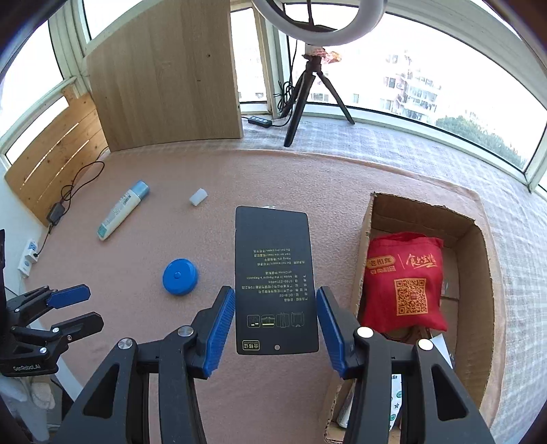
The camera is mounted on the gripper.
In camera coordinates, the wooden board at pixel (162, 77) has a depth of 0.34 m.
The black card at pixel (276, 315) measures 0.05 m across.
